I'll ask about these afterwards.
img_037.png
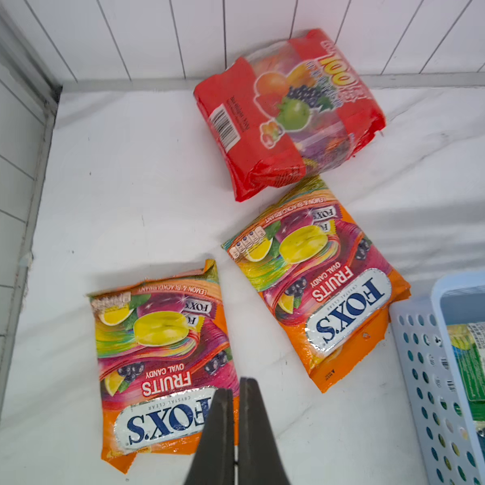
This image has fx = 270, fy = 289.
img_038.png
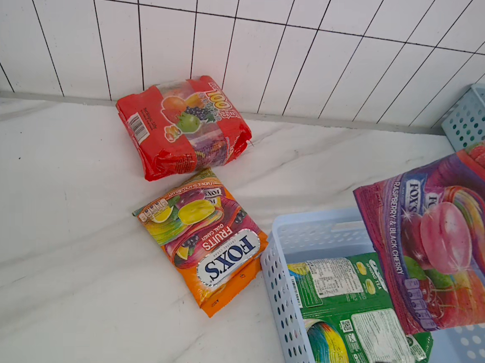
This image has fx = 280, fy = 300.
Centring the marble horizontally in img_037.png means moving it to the left.
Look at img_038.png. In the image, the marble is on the left.
